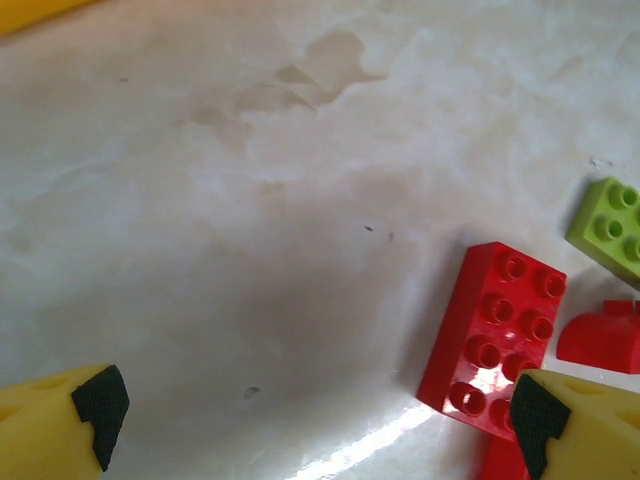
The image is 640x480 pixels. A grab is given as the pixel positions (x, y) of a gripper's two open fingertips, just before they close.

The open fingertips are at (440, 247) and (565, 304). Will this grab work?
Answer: Yes

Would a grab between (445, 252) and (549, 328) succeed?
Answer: Yes

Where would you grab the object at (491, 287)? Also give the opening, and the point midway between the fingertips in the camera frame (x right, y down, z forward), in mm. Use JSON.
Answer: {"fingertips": [[423, 309], [544, 361]], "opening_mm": 55, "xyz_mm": [66, 36, 150]}

